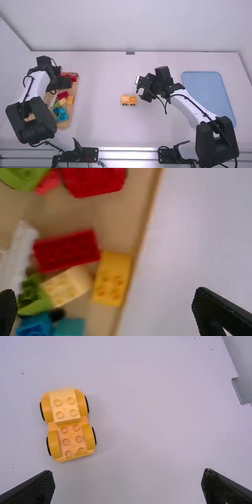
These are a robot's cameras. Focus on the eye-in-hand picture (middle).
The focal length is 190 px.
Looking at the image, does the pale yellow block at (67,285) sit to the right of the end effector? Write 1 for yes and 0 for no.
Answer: 0
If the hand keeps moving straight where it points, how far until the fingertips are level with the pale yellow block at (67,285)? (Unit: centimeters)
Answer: 8.0 cm.
